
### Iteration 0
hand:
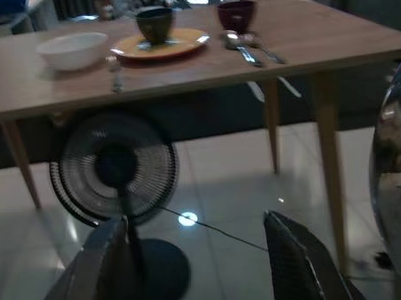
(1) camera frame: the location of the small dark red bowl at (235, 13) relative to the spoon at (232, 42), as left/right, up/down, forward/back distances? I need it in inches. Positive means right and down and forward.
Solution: [+0.5, -3.0, +1.2]

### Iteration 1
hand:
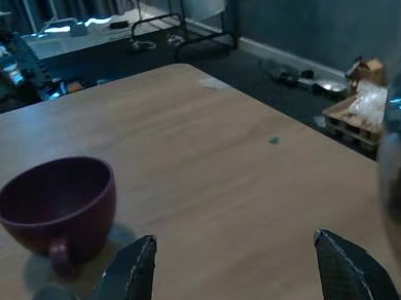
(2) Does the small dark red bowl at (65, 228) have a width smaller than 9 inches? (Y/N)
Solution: Y.
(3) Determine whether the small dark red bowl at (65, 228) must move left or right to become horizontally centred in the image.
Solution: right
